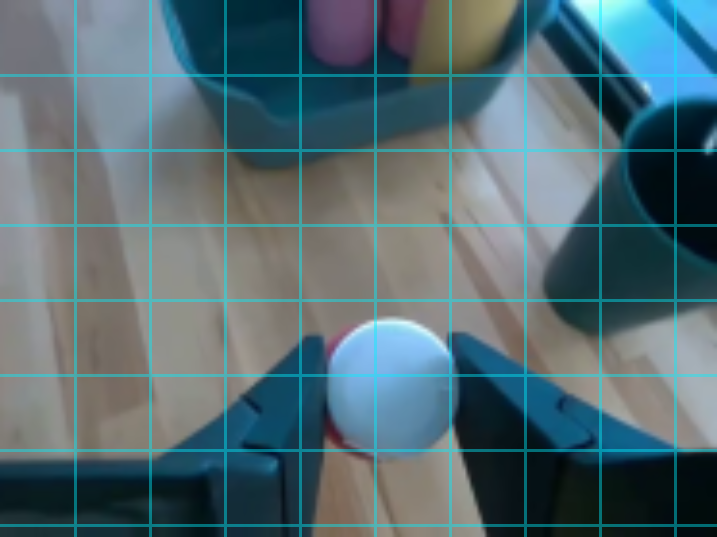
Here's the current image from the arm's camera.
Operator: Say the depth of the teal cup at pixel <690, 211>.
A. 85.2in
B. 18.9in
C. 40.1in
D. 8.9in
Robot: D
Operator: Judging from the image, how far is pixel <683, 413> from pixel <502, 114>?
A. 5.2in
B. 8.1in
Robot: B
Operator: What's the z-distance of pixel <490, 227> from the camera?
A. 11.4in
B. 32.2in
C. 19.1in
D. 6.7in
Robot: A
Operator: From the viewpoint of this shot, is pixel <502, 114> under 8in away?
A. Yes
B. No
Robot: B
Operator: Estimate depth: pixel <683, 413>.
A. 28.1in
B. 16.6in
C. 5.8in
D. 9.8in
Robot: D
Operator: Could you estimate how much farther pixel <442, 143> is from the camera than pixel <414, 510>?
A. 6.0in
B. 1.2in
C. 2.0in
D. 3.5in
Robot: D
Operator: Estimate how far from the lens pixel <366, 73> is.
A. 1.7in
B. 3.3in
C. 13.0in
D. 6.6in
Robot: C
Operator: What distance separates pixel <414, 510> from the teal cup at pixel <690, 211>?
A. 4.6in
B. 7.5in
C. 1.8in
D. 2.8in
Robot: B
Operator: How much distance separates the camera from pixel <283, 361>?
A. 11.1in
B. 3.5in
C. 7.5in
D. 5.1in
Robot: B
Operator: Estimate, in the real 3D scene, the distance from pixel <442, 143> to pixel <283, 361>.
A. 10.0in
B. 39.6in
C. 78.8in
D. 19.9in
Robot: A
